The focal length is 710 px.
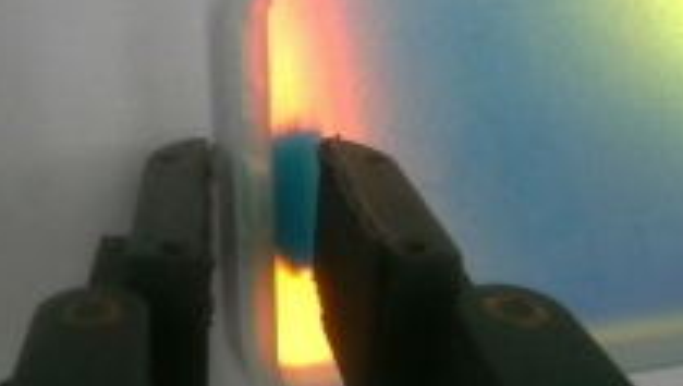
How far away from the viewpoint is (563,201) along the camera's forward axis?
0.137 m

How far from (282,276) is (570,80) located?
0.062m

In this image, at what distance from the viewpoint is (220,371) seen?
0.393ft

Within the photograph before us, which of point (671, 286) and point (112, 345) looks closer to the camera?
point (112, 345)

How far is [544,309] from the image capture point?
72mm

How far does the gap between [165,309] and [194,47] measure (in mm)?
50

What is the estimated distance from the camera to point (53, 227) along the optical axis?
103 millimetres

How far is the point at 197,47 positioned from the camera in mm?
105

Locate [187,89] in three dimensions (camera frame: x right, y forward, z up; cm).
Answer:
(-2.4, 10.6, 1.6)

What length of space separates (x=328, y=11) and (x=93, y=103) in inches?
1.55

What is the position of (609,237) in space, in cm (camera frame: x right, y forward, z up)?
(4.8, 14.3, -0.8)

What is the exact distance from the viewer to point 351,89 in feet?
0.382

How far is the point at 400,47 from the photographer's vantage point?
11.8 cm

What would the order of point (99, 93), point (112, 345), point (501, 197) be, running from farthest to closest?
point (501, 197) > point (99, 93) > point (112, 345)

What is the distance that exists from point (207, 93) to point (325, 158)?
1.04 inches

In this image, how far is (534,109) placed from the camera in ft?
0.428

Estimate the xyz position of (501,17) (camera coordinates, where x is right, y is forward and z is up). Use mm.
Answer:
(26, 124, 29)

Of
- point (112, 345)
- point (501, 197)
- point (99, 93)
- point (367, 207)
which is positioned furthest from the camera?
point (501, 197)

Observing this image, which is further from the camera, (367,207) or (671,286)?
(671,286)

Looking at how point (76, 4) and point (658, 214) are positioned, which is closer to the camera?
point (76, 4)

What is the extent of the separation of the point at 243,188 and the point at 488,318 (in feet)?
0.157

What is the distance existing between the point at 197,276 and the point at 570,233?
8.9 cm

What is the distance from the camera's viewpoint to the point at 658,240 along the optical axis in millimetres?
147
